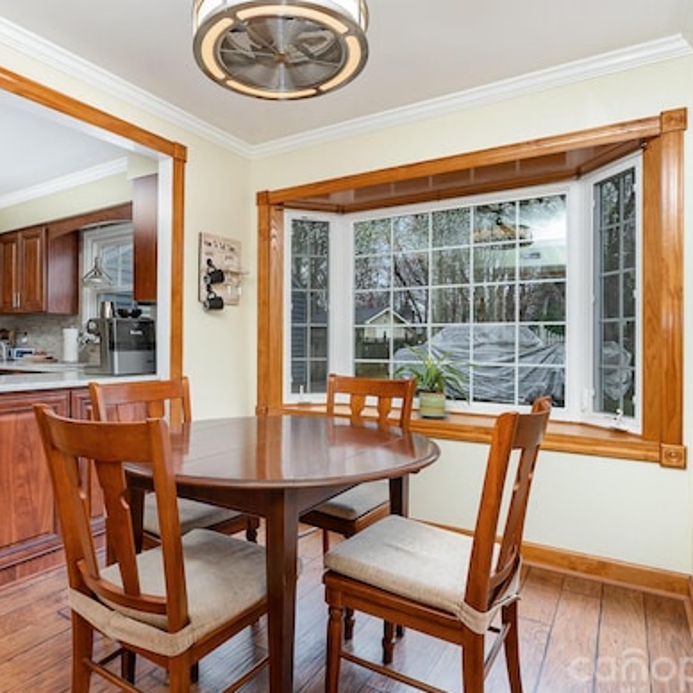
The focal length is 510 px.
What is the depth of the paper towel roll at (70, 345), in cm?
459.0
